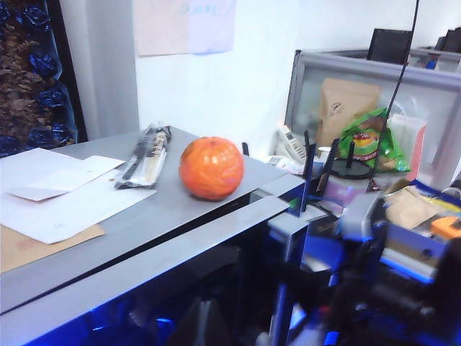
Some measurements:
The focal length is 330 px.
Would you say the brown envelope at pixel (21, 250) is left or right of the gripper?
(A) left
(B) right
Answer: (A)
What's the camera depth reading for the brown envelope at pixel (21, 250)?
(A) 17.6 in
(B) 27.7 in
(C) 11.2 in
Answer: (C)
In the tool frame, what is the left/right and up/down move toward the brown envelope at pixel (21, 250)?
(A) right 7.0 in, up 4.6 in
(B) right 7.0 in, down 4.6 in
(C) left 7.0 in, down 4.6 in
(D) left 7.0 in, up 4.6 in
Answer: (C)
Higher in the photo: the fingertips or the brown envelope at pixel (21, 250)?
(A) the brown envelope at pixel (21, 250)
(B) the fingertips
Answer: (A)
